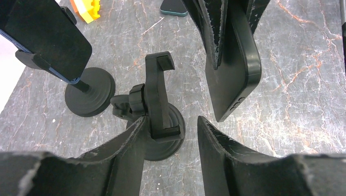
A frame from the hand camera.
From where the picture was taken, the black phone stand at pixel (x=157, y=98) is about 13.8 cm away.
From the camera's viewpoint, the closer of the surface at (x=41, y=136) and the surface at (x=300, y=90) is the surface at (x=300, y=90).
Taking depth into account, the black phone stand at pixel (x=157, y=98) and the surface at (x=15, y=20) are 16.1 cm apart.
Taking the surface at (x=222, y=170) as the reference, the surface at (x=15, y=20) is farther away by 9.9 cm.
